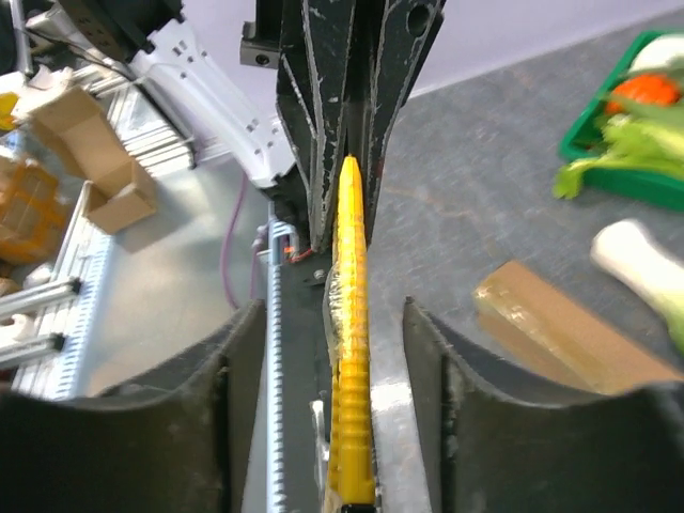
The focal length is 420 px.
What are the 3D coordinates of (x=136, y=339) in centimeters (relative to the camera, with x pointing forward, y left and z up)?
(64.7, 31.8, -12.8)

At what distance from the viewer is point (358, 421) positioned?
4.23 inches

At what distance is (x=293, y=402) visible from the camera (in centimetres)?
51.4

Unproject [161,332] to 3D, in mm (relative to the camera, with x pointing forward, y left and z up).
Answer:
(638, 273, -116)

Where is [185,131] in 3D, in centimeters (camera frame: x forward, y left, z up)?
(83.5, 31.0, 25.1)

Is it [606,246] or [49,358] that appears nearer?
[606,246]

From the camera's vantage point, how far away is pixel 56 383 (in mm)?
649

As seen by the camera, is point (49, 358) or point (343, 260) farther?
point (49, 358)

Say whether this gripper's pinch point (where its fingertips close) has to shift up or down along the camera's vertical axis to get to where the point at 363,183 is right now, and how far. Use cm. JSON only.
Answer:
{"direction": "up", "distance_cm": 4.4}

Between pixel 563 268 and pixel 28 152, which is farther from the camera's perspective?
pixel 28 152

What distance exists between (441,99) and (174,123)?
50.9 cm

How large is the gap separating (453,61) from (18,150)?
2.788 meters

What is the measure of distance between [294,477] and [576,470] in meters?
0.481

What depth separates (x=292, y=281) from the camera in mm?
611

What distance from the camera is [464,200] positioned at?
23.26 inches

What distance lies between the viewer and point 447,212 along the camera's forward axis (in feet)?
1.937

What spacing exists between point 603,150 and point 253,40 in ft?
1.545

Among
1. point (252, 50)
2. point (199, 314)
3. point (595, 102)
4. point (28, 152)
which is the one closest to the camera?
point (252, 50)

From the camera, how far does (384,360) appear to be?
509 millimetres

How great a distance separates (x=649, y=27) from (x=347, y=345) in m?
0.812

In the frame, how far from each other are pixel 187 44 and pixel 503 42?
1.870ft

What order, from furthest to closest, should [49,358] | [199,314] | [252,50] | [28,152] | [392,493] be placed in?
[28,152]
[49,358]
[199,314]
[392,493]
[252,50]

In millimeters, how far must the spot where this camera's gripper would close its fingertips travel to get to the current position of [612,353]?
315

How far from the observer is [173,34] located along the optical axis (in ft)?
1.381

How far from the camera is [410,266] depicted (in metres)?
0.564

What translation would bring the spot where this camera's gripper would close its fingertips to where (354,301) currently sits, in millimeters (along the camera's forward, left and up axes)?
(-27, -6, 5)

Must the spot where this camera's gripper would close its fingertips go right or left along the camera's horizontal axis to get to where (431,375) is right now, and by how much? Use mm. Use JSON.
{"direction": "right", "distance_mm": 25}
